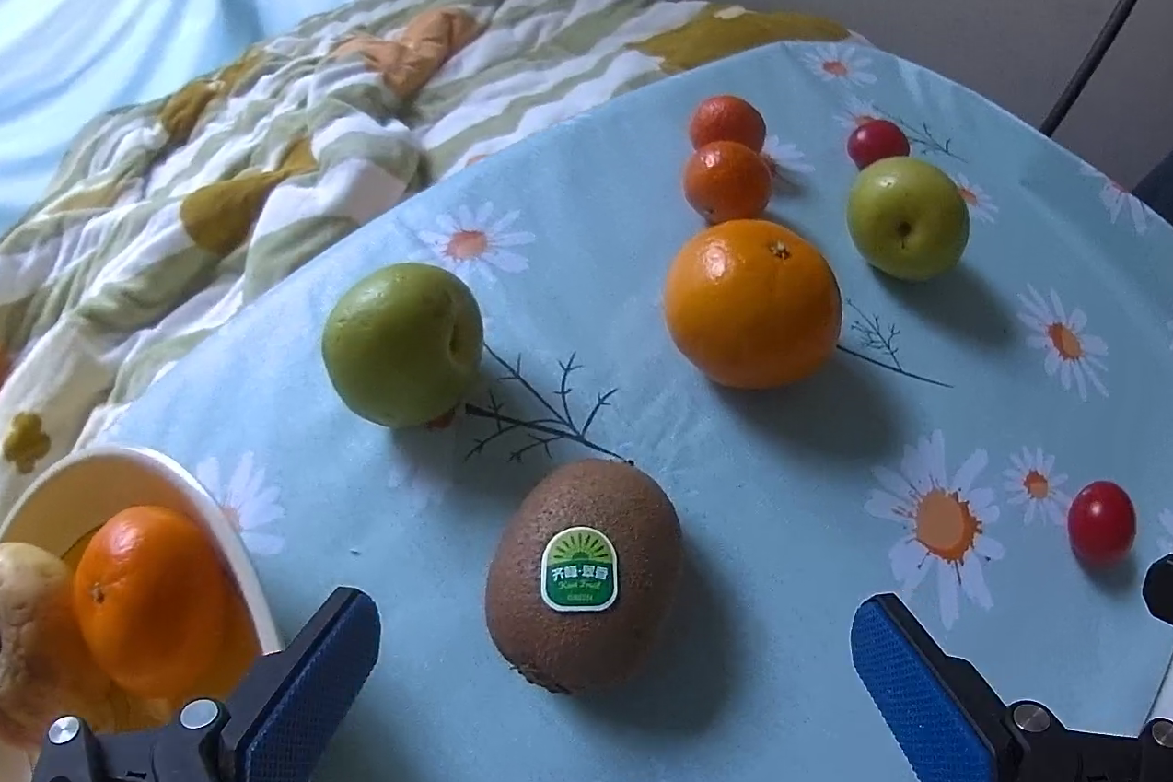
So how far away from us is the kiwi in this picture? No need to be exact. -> About 13 cm.
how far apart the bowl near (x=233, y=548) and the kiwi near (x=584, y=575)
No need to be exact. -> About 10 cm.
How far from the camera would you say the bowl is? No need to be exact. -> About 13 cm.
